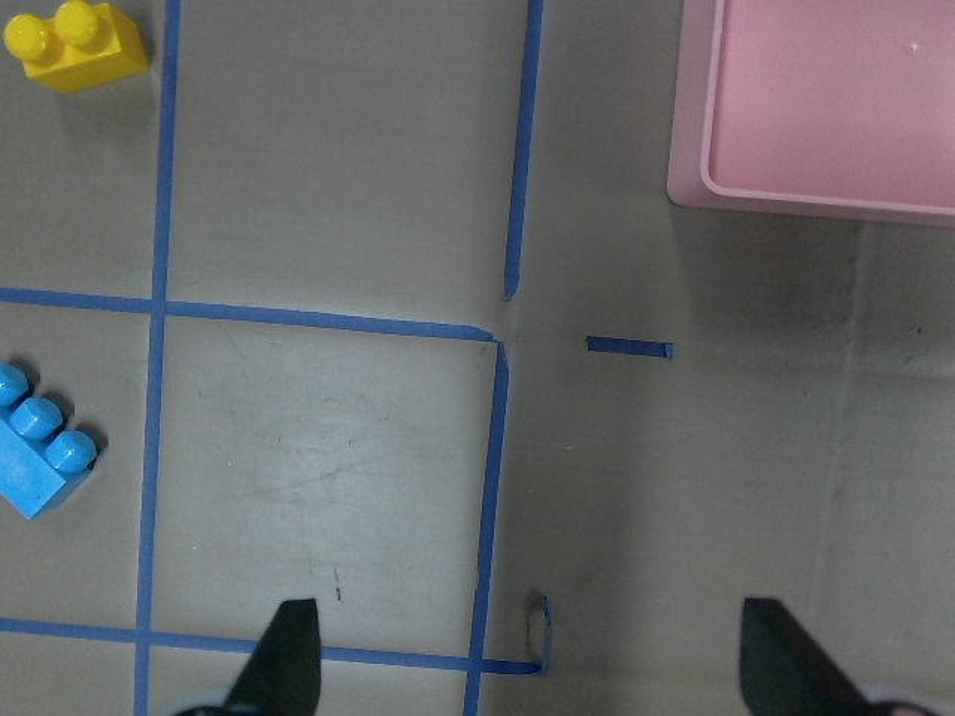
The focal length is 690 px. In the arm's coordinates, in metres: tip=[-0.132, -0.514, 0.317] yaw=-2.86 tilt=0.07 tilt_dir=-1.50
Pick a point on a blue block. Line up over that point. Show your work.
Blue block: at (38, 448)
Going straight down, the gripper lands at: (496, 422)
Offset right in the picture ~ -0.307 m
Offset up in the picture ~ -0.007 m
Picture right, in the arm's axes = (cos(yaw), sin(yaw)) = (cos(-2.86), sin(-2.86)) = (-0.961, -0.278)
Picture up, in the arm's axes = (-sin(yaw), cos(yaw)) = (0.278, -0.961)
Move = offset right * picture right + offset up * picture up = -0.307 * (-0.961, -0.278) + (-0.007) * (0.278, -0.961) = (0.293, 0.092) m
New position = tip + move = (-0.132, -0.514) + (0.293, 0.092) = (0.161, -0.422) m
Distance to move = sqrt(0.293**2 + 0.092**2) = 0.307 m
Lined up to begin with (within 0.02 m)? 0.307 >= 0.02, so no
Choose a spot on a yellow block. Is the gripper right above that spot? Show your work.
Yellow block: at (76, 46)
Going straight down, the gripper lands at: (496, 422)
Offset right in the picture ~ -0.249 m
Offset up in the picture ~ 0.242 m
Picture right, in the arm's axes = (cos(yaw), sin(yaw)) = (cos(-2.86), sin(-2.86)) = (-0.961, -0.278)
Picture up, in the arm's axes = (-sin(yaw), cos(yaw)) = (0.278, -0.961)
Move = offset right * picture right + offset up * picture up = -0.249 * (-0.961, -0.278) + 0.242 * (0.278, -0.961) = (0.307, -0.163) m
New position = tip + move = (-0.132, -0.514) + (0.307, -0.163) = (0.175, -0.677) m
Distance to move = sqrt(0.307**2 + (-0.163)**2) = 0.348 m
Lined up (within 0.02 m)? 0.348 >= 0.02, so no
